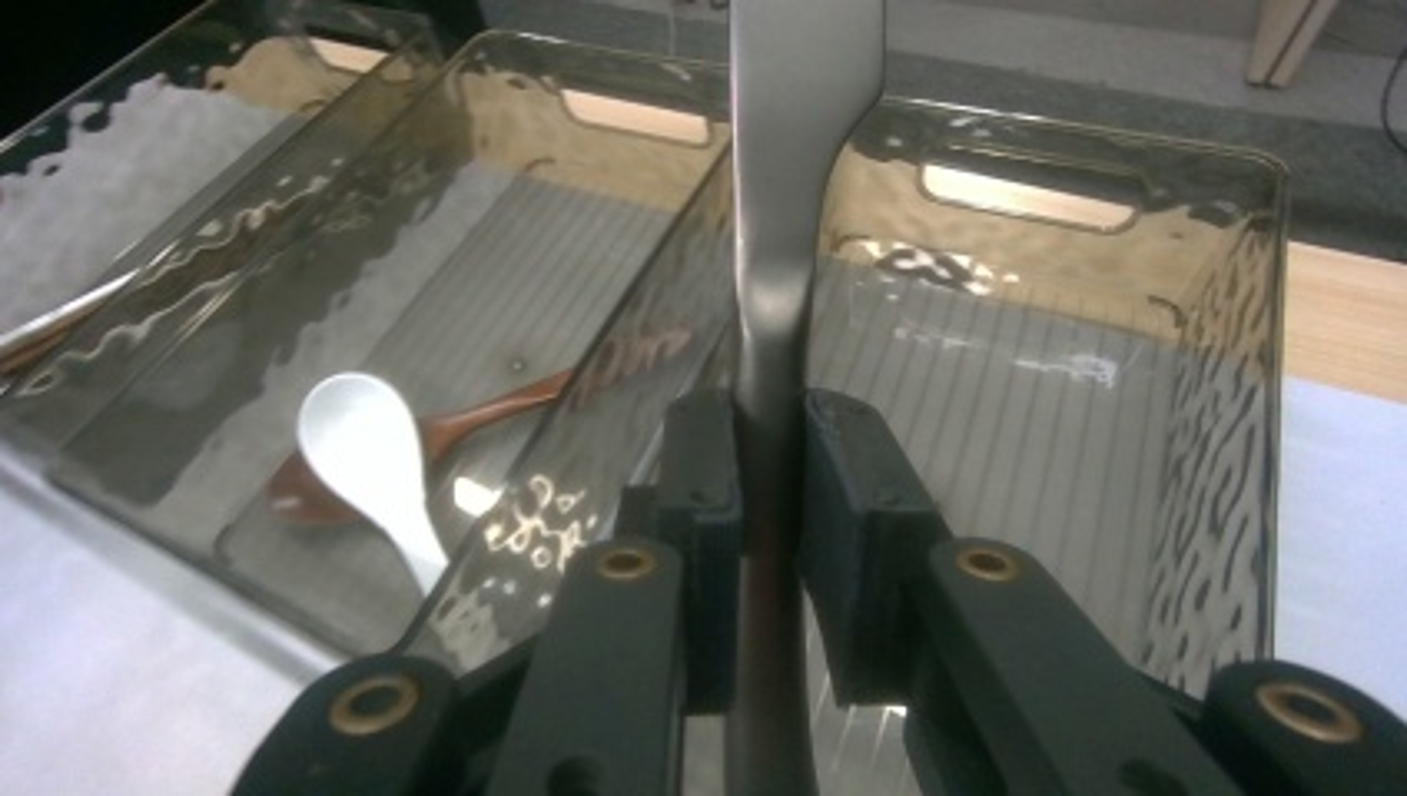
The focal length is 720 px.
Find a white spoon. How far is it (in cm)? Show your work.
Location: (360, 439)
Endpoints: (353, 504), (420, 445)
Apparent span = sqrt((420 - 353)^2 + (504 - 445)^2) = 89 px
Physical span ≈ 3.3 cm
Depth = focal length * physical span / apparent span = 720 * 3.3 / 89 = 26.7 cm
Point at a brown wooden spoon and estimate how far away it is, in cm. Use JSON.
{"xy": [306, 505], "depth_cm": 28.0}
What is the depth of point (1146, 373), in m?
0.29
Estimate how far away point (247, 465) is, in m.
0.30
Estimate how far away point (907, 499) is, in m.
0.07
